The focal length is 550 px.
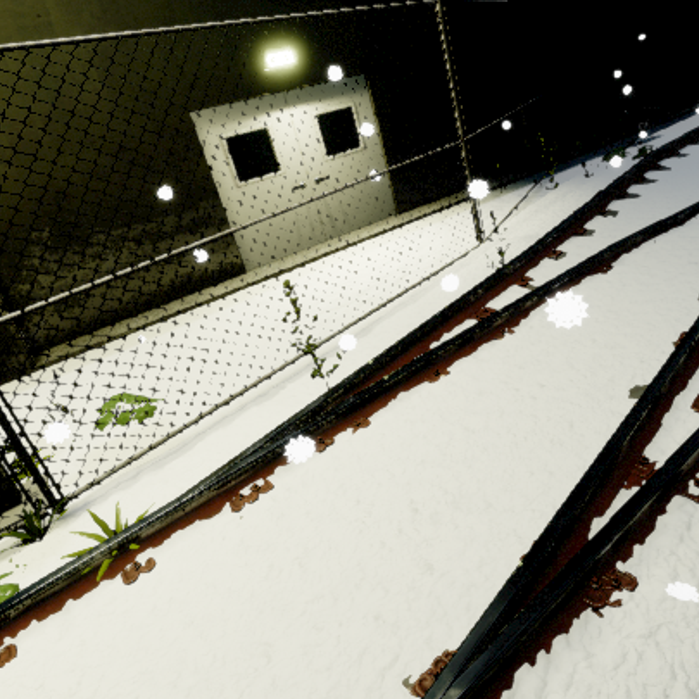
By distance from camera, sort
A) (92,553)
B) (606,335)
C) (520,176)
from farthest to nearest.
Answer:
1. (520,176)
2. (606,335)
3. (92,553)

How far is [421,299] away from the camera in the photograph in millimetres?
6061

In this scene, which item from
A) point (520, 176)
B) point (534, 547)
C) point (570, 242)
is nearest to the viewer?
point (534, 547)

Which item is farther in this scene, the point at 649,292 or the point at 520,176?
the point at 520,176

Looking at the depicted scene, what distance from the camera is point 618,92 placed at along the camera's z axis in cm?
1194

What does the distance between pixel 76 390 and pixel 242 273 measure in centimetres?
314

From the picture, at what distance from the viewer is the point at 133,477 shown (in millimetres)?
4615

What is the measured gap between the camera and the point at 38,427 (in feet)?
20.0

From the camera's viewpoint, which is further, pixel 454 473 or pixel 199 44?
pixel 199 44

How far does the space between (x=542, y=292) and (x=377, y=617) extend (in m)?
3.28

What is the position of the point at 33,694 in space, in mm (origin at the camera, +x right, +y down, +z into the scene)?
(-1418, 1573, 2938)

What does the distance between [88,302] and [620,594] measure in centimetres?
766

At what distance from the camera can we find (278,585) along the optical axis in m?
3.05

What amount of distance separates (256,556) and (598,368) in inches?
102

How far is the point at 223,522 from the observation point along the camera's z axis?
3.60 metres

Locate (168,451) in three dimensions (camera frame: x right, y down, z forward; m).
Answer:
(-1.42, 0.80, 4.82)

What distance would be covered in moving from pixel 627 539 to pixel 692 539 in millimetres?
312

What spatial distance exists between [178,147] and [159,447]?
4.85 metres

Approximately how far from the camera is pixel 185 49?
774 centimetres

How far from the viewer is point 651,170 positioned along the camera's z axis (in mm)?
7798

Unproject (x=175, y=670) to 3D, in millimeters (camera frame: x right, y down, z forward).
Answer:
(-770, 1465, 2830)

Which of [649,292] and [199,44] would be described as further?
[199,44]

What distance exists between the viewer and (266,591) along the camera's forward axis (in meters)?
3.06
